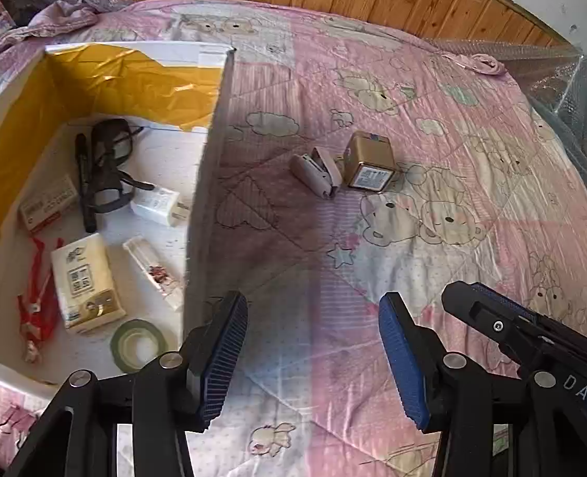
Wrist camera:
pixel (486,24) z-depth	23 in
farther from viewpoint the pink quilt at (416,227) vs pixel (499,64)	pixel (499,64)
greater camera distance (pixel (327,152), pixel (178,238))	pixel (327,152)
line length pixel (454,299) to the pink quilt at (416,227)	8 in
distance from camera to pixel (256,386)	10 in
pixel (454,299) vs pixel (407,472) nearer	pixel (454,299)
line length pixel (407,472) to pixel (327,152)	14 in
